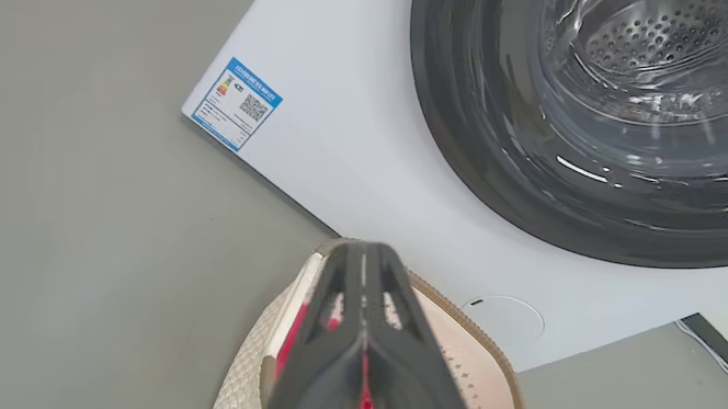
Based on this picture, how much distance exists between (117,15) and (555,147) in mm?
567

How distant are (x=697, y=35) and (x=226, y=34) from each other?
0.608 metres

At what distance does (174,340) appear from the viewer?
0.547m

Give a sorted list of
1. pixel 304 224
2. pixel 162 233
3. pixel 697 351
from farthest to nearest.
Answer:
1. pixel 697 351
2. pixel 304 224
3. pixel 162 233

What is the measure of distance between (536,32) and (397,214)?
0.922 feet

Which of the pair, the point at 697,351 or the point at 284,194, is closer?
the point at 284,194

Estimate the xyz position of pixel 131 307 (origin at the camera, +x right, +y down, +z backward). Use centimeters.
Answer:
(-22.9, 10.0, -53.5)

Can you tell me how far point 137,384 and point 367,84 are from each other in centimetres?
36.9

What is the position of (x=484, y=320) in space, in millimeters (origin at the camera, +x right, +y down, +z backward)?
(168, 165, -779)

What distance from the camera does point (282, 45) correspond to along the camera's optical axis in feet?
1.878

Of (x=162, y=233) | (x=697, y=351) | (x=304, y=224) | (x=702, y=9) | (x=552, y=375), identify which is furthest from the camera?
(x=697, y=351)

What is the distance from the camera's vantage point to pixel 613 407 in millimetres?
954

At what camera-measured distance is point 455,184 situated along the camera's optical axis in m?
0.632

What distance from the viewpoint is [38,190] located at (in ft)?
1.750

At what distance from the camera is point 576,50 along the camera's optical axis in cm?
52.5

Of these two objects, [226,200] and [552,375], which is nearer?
[226,200]

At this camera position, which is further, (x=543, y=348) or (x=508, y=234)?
(x=543, y=348)

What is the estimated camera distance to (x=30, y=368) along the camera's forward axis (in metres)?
0.458

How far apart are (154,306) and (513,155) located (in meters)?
0.398

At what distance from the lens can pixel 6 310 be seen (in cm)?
46.8

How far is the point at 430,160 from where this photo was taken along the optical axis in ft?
2.024

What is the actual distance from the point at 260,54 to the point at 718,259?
1.760 feet

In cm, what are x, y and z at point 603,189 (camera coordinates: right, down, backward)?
(25.1, -1.7, -57.0)
